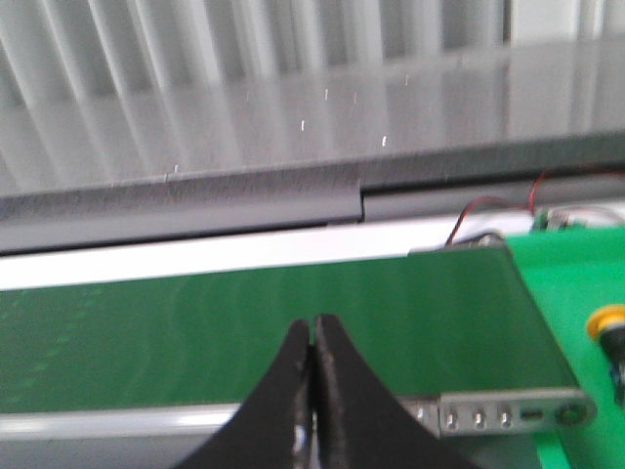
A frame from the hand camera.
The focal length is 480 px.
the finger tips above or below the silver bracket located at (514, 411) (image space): above
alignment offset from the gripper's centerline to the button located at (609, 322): right 19.7 cm, down 10.3 cm
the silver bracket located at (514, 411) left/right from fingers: right 10.4 cm
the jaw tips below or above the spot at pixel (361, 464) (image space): above
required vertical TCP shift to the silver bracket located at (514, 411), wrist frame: down 10.9 cm
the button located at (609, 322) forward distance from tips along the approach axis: 17.6 cm
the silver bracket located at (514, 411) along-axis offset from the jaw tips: 10.1 cm
